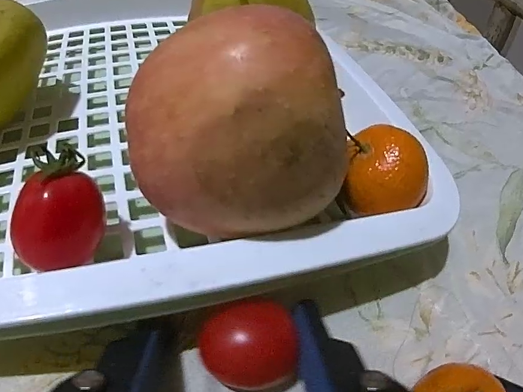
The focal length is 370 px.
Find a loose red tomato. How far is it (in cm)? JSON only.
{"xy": [247, 346], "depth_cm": 9.7}
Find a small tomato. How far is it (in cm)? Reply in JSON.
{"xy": [57, 217], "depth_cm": 10.0}
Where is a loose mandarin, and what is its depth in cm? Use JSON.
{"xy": [462, 388], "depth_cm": 8.6}
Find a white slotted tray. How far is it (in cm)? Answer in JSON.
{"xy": [116, 301], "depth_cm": 8.9}
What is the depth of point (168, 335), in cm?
11.4
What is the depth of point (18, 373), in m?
0.099
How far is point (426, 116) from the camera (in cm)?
20.6
